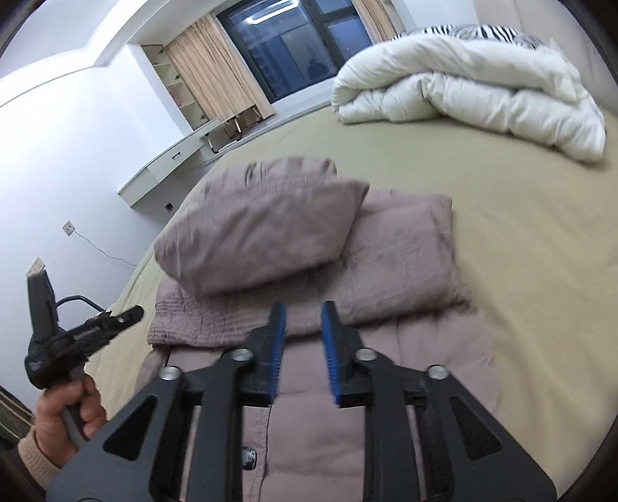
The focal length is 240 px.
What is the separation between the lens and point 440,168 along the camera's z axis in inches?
11.68

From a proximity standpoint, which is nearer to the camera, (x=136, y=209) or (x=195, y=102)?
(x=136, y=209)

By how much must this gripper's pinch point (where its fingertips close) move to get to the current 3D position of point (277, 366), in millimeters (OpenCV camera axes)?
(-9, 4, -55)

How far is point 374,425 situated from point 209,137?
2.920 m

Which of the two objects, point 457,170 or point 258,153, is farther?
point 258,153

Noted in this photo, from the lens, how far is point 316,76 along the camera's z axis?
2.451 metres

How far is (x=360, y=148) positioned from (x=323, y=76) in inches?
108.06

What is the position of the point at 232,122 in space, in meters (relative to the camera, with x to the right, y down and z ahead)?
(-0.833, -1.555, 2.592)

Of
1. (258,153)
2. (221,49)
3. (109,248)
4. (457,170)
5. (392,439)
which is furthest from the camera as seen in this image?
(221,49)

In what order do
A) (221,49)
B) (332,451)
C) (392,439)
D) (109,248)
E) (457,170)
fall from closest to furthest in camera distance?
(392,439)
(332,451)
(457,170)
(109,248)
(221,49)

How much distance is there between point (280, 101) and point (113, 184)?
216.4 cm

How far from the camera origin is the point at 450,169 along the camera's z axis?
0.284 metres

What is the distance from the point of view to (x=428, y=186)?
28.0 centimetres

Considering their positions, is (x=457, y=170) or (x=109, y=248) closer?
(x=457, y=170)

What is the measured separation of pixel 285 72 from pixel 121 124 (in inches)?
81.54

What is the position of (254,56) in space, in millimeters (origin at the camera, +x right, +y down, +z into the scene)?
(-588, -2463, 2306)

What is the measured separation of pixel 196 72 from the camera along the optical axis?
2.305 meters

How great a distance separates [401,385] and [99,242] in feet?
7.395

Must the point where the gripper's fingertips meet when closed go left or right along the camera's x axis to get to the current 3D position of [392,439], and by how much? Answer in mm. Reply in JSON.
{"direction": "right", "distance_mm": 19}

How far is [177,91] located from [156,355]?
328.4 cm

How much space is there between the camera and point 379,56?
0.523 metres

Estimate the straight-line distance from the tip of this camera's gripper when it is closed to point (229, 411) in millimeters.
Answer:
83

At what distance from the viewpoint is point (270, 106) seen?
2640 millimetres

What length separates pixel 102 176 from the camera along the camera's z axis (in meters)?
1.592

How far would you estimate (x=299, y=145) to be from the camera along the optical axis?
2.468 ft

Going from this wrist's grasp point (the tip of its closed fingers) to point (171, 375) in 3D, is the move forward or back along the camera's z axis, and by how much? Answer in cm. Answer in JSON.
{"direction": "back", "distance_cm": 6.9}

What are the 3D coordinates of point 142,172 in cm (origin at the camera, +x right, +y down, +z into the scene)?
(-135.3, -65.2, 166.2)
